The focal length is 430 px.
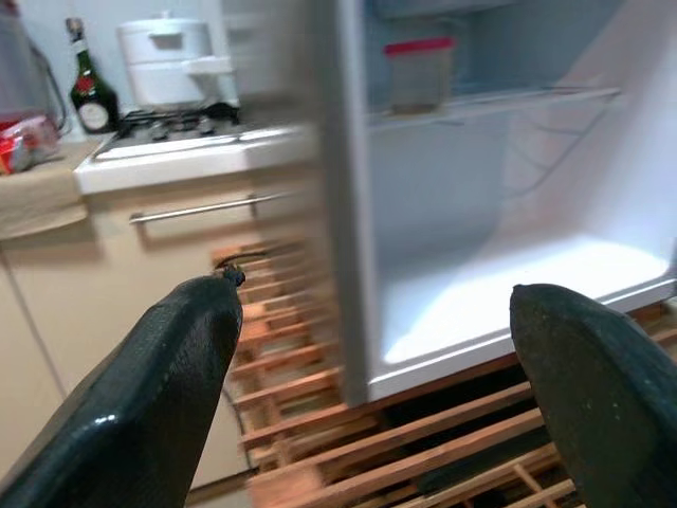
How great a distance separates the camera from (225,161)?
0.680 m

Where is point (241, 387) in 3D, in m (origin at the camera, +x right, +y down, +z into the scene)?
(-0.104, 0.138, 0.451)

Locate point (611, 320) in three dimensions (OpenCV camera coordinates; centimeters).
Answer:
(4.5, 1.1, 7.2)

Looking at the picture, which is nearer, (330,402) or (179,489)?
(179,489)

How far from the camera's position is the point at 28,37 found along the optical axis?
945mm

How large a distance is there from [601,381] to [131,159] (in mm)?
709

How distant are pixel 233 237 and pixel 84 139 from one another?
46.7cm

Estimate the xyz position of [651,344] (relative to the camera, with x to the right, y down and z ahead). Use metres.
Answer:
(0.049, 0.014, 0.067)

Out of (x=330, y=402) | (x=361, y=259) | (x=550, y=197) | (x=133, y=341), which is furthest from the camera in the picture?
(x=550, y=197)

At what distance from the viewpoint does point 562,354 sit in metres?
0.079

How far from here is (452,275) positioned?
1.681ft

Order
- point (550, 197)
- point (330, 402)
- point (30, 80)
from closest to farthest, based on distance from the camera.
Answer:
point (330, 402) < point (550, 197) < point (30, 80)

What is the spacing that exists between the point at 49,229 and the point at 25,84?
0.444 metres

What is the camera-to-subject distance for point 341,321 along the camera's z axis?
0.345m

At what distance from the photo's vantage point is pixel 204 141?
27.69 inches

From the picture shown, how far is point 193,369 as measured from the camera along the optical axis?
73 millimetres

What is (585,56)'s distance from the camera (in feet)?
1.678

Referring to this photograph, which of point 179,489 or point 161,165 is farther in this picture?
point 161,165

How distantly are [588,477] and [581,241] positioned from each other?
0.564m

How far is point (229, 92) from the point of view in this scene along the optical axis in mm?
977

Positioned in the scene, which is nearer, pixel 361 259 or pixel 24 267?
pixel 361 259

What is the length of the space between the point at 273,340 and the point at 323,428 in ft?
0.448

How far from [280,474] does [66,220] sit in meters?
0.507
